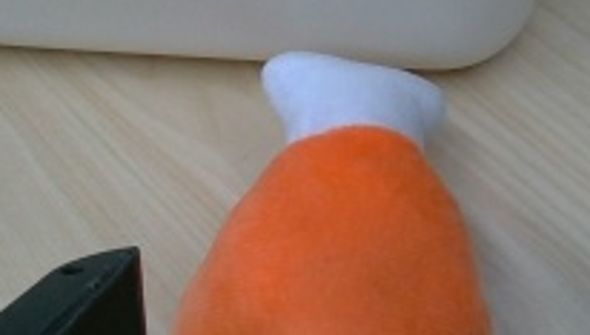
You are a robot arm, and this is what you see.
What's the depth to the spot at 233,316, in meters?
0.125 meters
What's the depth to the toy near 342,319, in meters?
0.118 meters
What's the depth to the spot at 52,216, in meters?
0.201 meters
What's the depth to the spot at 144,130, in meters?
0.218 meters
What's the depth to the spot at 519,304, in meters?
0.168 meters
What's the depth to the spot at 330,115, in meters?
0.161 meters
